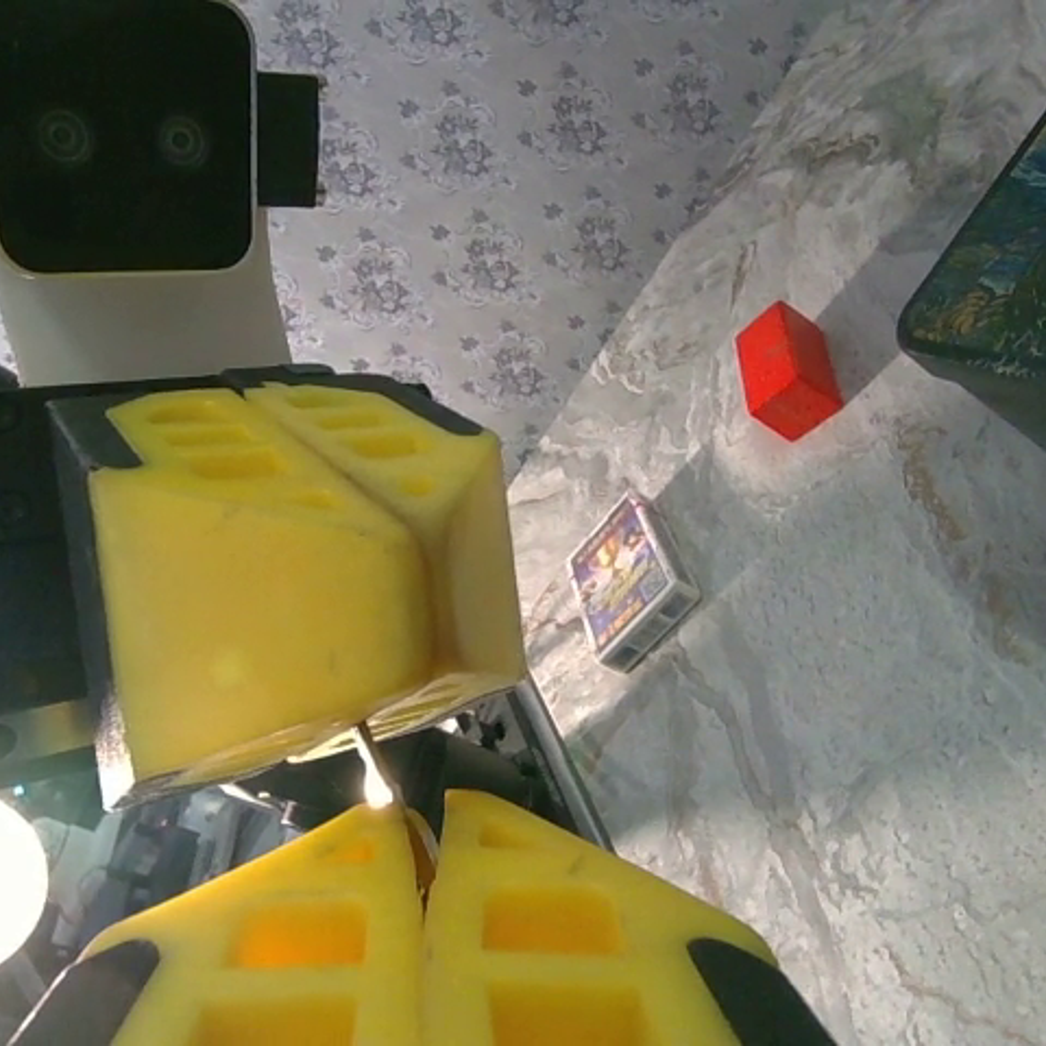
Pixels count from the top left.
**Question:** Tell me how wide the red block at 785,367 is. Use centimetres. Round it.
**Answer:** about 4 cm

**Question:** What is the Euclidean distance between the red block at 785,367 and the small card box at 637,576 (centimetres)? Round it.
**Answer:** about 12 cm

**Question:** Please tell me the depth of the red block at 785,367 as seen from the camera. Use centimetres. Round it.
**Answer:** about 38 cm

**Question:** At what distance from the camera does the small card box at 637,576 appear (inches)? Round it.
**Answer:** about 17 in

